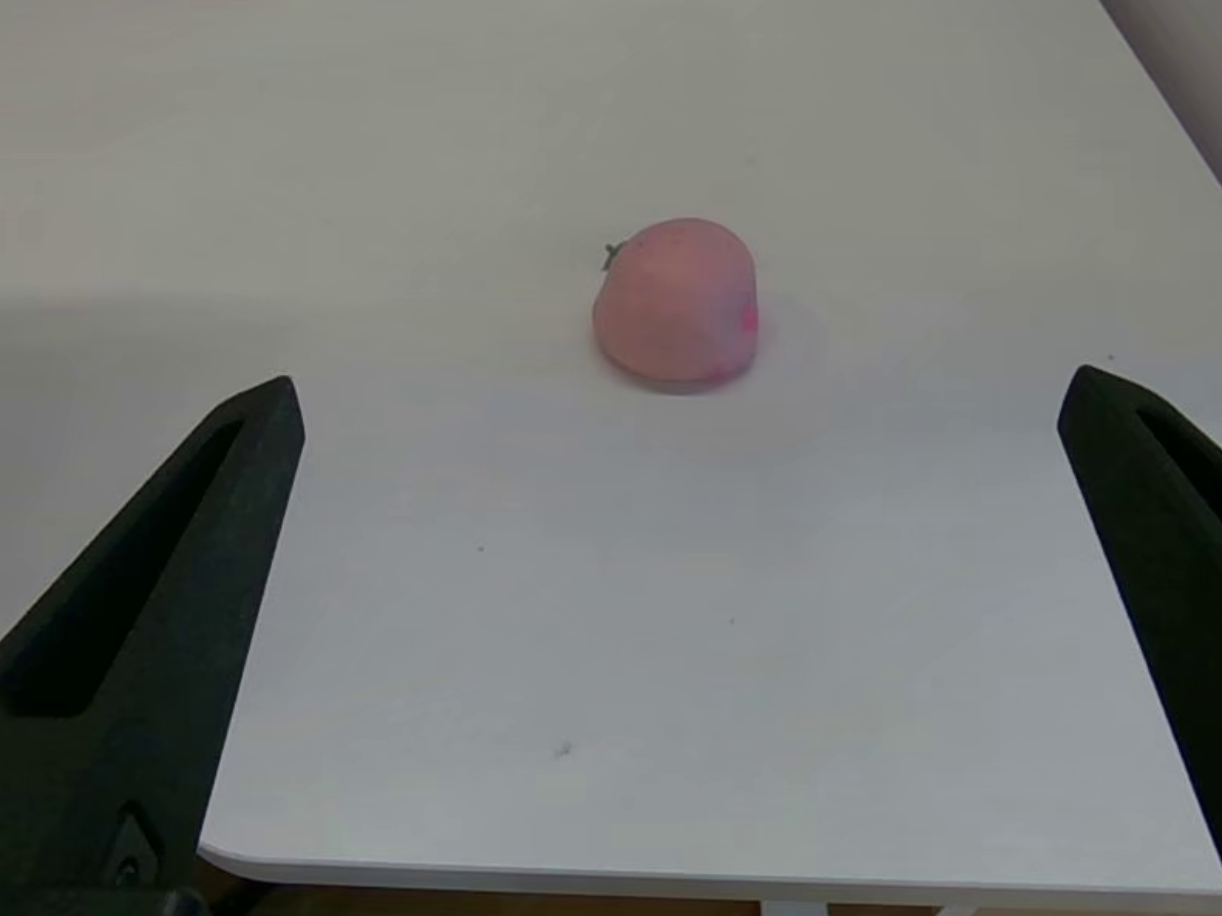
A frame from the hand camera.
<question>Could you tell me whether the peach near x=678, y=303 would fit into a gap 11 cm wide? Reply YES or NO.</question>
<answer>YES</answer>
